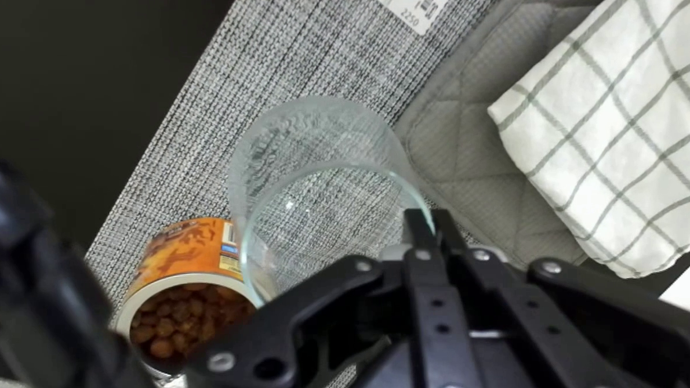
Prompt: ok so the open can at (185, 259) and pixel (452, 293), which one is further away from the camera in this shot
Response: the open can at (185, 259)

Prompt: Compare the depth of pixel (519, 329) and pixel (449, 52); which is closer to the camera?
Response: pixel (519, 329)

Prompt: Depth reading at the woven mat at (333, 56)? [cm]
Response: 24.5 centimeters

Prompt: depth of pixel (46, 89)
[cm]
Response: 22.5 centimeters

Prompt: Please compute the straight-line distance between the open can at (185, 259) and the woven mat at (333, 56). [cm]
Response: 14.0 centimeters

